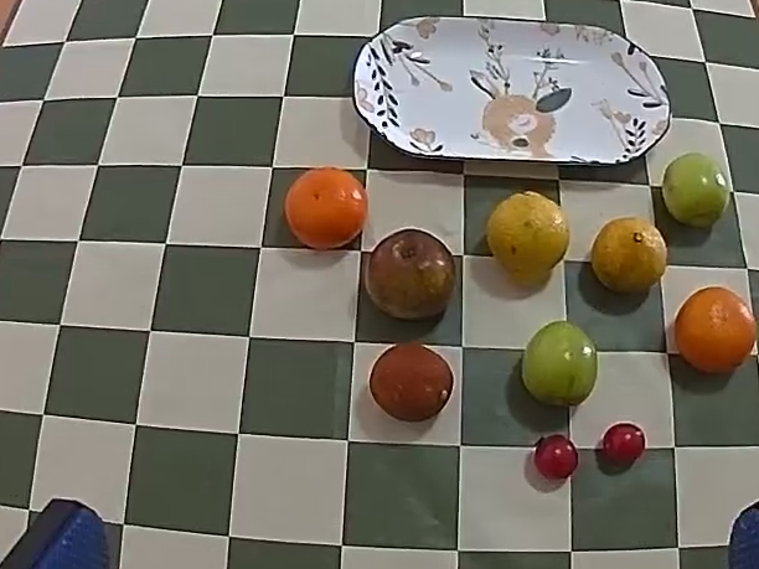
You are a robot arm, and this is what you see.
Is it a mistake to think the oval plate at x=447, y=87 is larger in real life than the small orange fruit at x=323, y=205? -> No.
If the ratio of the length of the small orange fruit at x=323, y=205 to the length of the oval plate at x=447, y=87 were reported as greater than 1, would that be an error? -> Yes.
